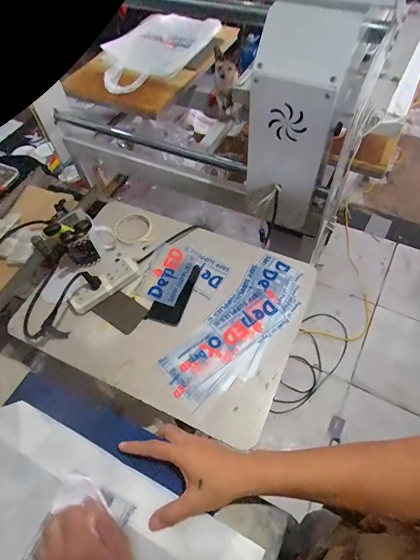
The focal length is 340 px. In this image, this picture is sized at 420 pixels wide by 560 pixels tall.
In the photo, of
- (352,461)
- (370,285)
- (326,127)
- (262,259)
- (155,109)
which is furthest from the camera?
(370,285)

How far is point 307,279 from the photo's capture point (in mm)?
733

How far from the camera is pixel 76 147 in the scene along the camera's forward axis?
1.139m

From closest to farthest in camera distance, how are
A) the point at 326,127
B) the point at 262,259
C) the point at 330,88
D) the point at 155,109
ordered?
the point at 330,88
the point at 326,127
the point at 262,259
the point at 155,109

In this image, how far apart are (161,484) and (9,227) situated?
0.718 m

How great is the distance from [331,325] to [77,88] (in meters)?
1.294

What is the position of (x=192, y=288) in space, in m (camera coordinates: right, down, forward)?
(-0.036, 0.018, 0.730)

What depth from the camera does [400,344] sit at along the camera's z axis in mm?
1580

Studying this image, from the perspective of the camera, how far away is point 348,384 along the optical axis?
140.7 cm

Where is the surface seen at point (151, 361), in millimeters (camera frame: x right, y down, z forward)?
(-110, 155, 652)

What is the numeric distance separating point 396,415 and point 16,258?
133.0cm

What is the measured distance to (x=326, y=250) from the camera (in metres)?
1.611

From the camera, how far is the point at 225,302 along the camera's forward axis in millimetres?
713

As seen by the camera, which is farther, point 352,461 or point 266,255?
point 266,255

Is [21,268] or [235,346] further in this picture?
[21,268]

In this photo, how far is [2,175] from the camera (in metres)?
0.952

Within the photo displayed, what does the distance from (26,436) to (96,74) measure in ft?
3.707

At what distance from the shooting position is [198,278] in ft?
2.437

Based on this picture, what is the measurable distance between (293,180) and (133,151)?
55.9cm

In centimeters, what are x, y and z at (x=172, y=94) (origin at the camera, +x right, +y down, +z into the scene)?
(-12.3, -60.3, 111.9)

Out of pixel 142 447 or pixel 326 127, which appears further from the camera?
pixel 326 127

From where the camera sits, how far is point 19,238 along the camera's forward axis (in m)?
0.831

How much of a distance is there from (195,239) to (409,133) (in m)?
2.035
